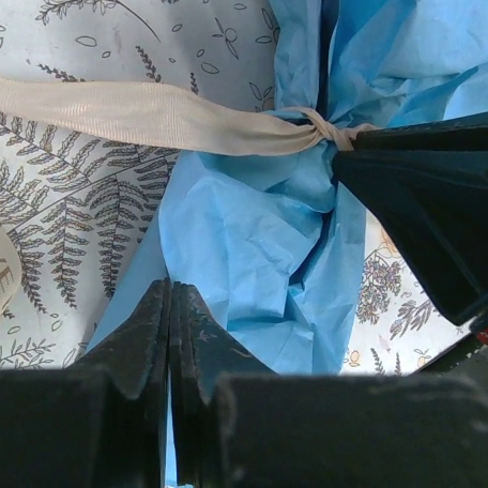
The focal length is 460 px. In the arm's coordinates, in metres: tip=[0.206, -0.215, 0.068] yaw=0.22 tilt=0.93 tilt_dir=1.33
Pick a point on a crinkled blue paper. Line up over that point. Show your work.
Crinkled blue paper: pixel (409, 64)
Where the gripper would land: (109, 271)
Gap right in the picture ≈ 0.091 m
Gap up in the picture ≈ 0.082 m
Picture right, in the arm's axes = (cos(yaw), sin(yaw)) = (cos(0.22), sin(0.22)) = (0.976, 0.218)
Picture up, in the arm's axes = (-sin(yaw), cos(yaw)) = (-0.218, 0.976)
Move = gap right × picture right + gap up × picture up = 0.091 × (0.976, 0.218) + 0.082 × (-0.218, 0.976) = (0.071, 0.100) m
Goal = tip + move = (0.206, -0.215) + (0.071, 0.100) = (0.277, -0.115) m
Distance to move = √(0.071² + 0.100²) = 0.123 m
Lined up before the move (within 0.02 m)? 0.123 ≥ 0.02, so no
